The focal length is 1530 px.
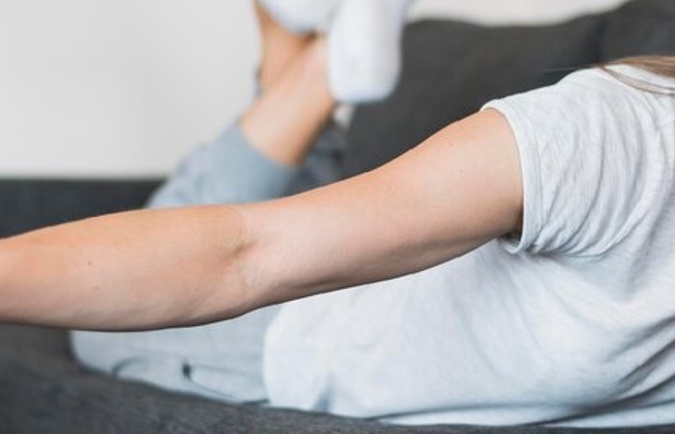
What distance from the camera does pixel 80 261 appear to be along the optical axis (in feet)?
3.06

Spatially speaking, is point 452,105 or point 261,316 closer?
point 261,316

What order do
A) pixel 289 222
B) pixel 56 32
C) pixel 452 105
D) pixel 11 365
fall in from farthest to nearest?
pixel 56 32 → pixel 452 105 → pixel 11 365 → pixel 289 222

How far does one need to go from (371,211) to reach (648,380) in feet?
1.46

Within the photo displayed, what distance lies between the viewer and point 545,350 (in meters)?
1.35

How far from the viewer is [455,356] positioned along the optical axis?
142cm

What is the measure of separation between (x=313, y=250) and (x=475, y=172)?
164 millimetres

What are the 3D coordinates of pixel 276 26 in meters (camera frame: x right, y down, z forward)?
(-0.08, -0.26, 2.11)

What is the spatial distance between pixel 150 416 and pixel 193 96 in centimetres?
128

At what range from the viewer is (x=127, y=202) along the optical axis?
232 cm

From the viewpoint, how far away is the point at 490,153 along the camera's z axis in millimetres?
1160

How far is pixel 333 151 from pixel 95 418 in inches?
26.8

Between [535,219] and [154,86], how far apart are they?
5.22 feet

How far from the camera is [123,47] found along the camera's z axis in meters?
2.66

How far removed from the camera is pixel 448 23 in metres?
2.41

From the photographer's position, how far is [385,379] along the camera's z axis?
149 cm

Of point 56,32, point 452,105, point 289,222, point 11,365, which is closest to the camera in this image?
point 289,222

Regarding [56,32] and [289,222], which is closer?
[289,222]

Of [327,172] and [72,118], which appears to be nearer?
[327,172]

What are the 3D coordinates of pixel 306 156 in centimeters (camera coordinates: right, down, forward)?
(-4, -8, 204)

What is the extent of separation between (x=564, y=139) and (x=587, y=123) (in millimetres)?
38

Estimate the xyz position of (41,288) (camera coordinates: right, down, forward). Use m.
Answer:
(-0.17, 0.04, 0.91)

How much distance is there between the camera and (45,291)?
913 millimetres
